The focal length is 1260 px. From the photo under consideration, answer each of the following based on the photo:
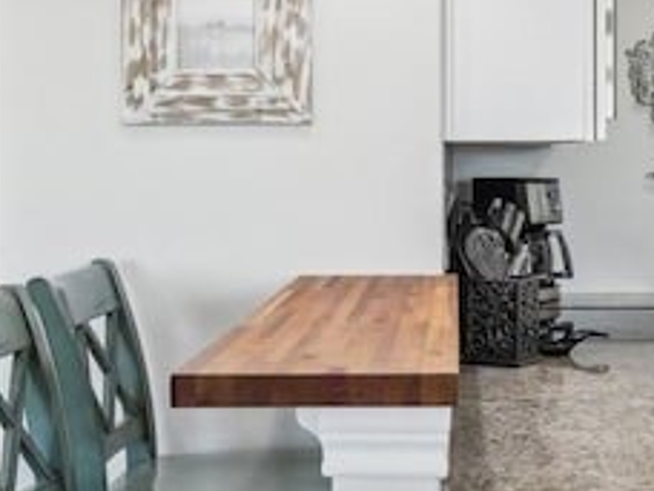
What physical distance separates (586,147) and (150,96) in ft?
5.24

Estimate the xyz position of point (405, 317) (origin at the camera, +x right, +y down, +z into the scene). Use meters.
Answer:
(0.12, 0.10, 1.85)

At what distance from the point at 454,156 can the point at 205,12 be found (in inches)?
48.2

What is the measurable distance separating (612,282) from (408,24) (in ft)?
4.93

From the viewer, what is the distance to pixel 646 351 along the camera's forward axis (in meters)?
2.76

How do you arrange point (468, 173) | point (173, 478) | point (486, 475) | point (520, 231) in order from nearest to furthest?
point (486, 475), point (173, 478), point (520, 231), point (468, 173)

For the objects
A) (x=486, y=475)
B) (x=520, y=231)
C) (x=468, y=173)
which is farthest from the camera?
(x=468, y=173)

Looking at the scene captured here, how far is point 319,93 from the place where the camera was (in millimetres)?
2573

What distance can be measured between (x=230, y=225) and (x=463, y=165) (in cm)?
118

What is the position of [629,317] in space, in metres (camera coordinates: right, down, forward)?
(0.80, 0.19, 3.26)

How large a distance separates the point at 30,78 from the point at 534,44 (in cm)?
103

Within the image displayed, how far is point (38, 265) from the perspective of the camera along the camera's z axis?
2.63 metres

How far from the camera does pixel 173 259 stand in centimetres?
261

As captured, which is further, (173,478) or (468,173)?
(468,173)

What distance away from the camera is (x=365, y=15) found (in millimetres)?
2555

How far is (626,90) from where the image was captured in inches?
146

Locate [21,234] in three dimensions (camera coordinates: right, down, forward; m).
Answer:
(-0.61, -0.03, 2.62)

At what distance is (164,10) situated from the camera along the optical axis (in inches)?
101

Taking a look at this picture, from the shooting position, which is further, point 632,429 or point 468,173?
point 468,173

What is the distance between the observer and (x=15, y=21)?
2.60m

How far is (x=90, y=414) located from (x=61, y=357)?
0.11 meters

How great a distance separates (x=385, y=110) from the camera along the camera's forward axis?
2568mm
